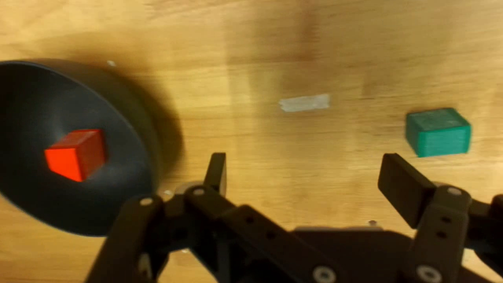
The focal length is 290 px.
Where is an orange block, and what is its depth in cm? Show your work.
Pixel: (74, 153)
Opposite edges: (65, 136), (92, 173)
Span in the image = √((92 − 65)² + (173 − 136)²) = 46 px
Actual span ≈ 4.2 cm
Distance = focal length × actual span / span in the image = 290 × 4.2 / 46 = 26.5 cm
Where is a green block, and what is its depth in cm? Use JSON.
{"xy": [439, 133], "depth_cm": 20.9}
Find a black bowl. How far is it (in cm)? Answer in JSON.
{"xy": [130, 157], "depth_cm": 29.9}
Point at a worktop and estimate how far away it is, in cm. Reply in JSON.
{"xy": [298, 51], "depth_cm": 22.8}
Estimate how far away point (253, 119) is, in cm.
26.4
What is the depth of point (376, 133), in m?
0.251
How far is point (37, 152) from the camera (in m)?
0.289
